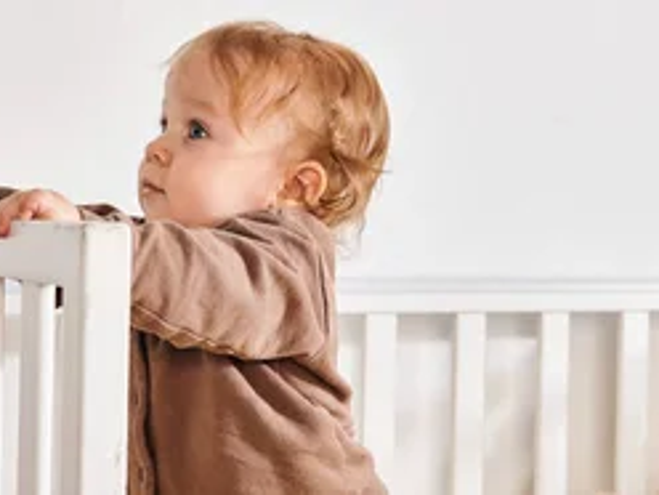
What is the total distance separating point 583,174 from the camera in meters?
1.69

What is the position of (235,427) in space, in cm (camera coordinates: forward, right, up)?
(102, -5, -10)

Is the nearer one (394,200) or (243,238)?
(243,238)

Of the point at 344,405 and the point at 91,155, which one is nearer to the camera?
the point at 344,405

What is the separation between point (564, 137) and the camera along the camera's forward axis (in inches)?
66.2

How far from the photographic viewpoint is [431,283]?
1.51 m

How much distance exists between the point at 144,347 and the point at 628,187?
2.58 feet

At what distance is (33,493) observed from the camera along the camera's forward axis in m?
0.85

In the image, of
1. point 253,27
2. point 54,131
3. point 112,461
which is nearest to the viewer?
point 112,461

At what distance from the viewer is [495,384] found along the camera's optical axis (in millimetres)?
1658

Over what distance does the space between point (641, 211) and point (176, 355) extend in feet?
2.64

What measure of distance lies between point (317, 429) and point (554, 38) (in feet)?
2.34

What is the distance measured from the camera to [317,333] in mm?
1006

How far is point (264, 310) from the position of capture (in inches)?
37.3

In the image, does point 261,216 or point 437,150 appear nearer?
point 261,216

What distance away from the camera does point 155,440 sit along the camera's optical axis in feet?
3.45

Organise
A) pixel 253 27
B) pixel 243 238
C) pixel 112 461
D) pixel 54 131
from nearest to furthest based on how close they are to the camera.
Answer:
pixel 112 461 → pixel 243 238 → pixel 253 27 → pixel 54 131

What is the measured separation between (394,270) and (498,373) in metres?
0.15

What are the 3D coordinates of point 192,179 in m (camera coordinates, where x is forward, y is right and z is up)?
(1.11, -0.09, 0.04)

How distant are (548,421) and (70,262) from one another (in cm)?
90

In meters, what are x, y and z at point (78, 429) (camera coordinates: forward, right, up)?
(0.80, -0.11, -0.08)

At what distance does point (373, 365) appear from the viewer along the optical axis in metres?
1.51

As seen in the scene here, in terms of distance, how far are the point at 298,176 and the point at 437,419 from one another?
0.54 meters
